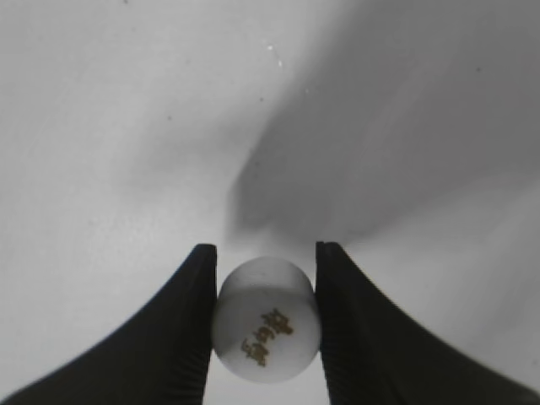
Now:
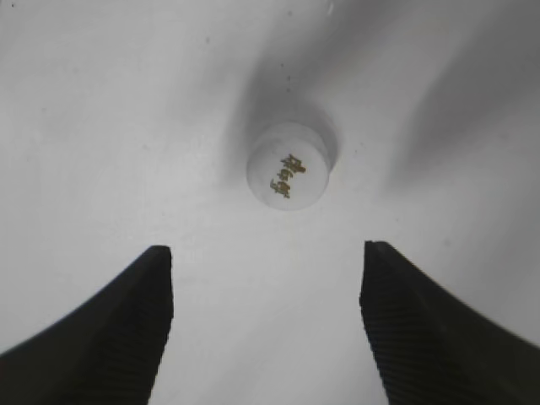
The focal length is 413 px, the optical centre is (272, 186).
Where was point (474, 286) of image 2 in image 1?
out of view
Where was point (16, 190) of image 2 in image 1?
out of view
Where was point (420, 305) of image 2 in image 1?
on the gripper
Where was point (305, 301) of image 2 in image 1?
out of view
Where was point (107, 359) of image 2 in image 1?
on the gripper
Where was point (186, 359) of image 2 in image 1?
out of view
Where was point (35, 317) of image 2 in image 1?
out of view
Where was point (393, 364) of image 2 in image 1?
on the gripper
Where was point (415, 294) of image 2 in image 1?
on the gripper
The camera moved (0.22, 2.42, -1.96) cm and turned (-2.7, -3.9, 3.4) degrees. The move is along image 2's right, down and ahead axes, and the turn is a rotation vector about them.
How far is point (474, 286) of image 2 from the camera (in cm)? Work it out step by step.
In image 1: out of view, so can't triangulate
Depth ≈ 13.7 cm
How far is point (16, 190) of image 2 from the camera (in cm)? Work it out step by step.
In image 1: out of view, so can't triangulate
Depth ≈ 15.9 cm
